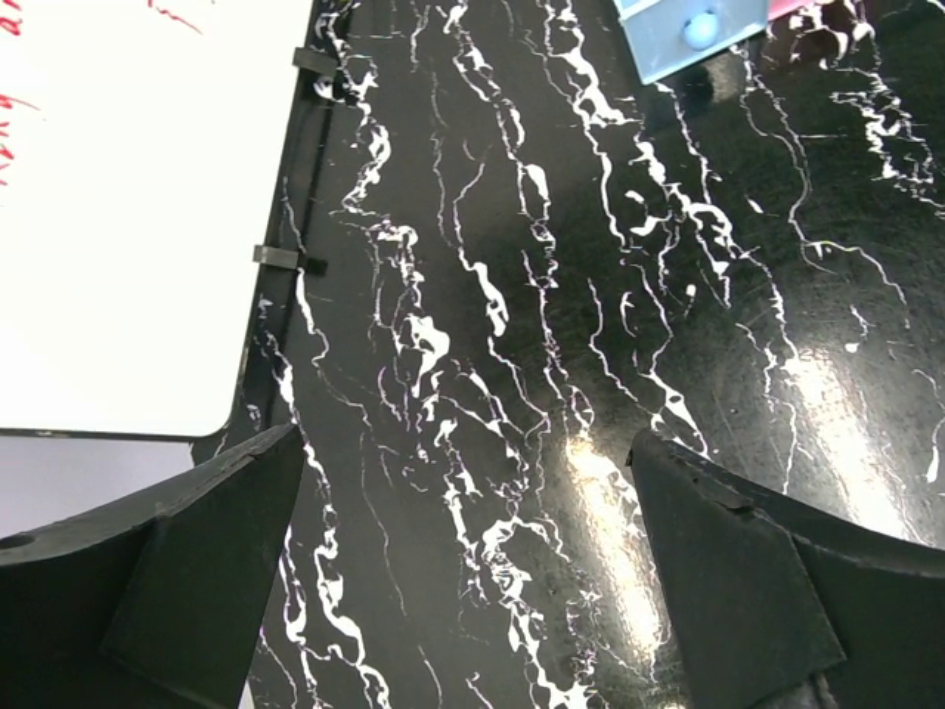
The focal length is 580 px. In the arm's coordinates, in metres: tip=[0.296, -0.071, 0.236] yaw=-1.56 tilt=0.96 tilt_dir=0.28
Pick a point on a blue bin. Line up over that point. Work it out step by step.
Blue bin: pixel (696, 33)
Spot straight below the gripper: (598, 407)
Gap right in the image ~ 0.058 m
Gap up in the image ~ 0.205 m
Image right, in the arm's axes = (cos(yaw), sin(yaw)) = (cos(-1.56), sin(-1.56)) = (0.011, -1.000)
Image up, in the arm's axes = (-sin(yaw), cos(yaw)) = (1.000, 0.011)
Move = gap right * image right + gap up * image up = 0.058 * (0.011, -1.000) + 0.205 * (1.000, 0.011) = (0.206, -0.056) m
Goal = tip + move = (0.296, -0.071) + (0.206, -0.056) = (0.502, -0.127) m
Distance to move = sqrt(0.206**2 + (-0.056)**2) = 0.213 m
Already lined up (within 0.02 m)? 0.213 >= 0.02, so no
